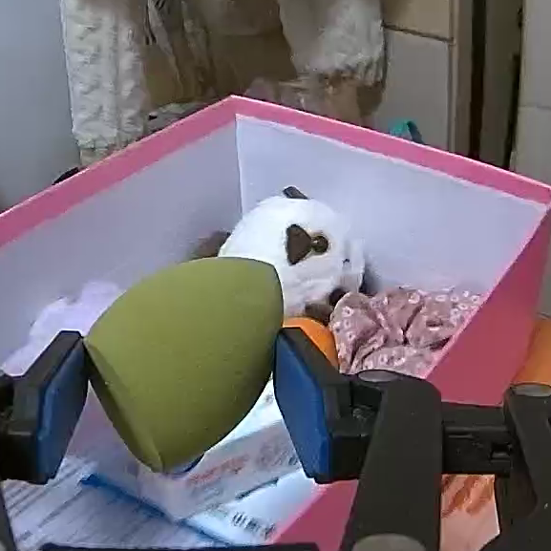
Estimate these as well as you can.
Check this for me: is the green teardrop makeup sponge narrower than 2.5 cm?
No.
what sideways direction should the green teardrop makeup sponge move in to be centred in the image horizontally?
right
